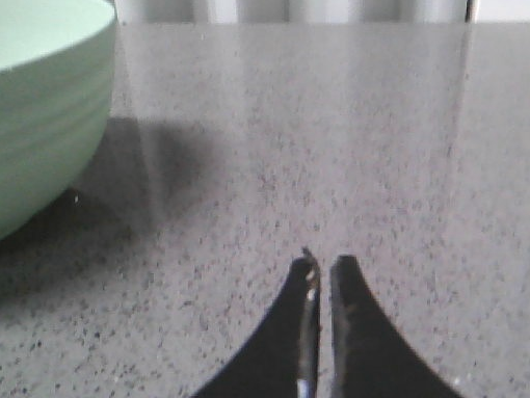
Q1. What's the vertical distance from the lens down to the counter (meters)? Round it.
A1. 0.15 metres.

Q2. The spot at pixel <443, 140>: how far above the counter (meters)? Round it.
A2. 0.00 metres.

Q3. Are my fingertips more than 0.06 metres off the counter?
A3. Yes.

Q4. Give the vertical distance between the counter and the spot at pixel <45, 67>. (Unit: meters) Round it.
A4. 0.09 metres.

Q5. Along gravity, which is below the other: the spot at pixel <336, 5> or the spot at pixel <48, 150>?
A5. The spot at pixel <336, 5>.

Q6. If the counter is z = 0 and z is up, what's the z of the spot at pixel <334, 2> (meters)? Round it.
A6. 0.02 metres.

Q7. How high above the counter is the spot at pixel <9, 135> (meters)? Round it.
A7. 0.07 metres.

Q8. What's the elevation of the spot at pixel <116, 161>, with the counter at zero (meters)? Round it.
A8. 0.00 metres.

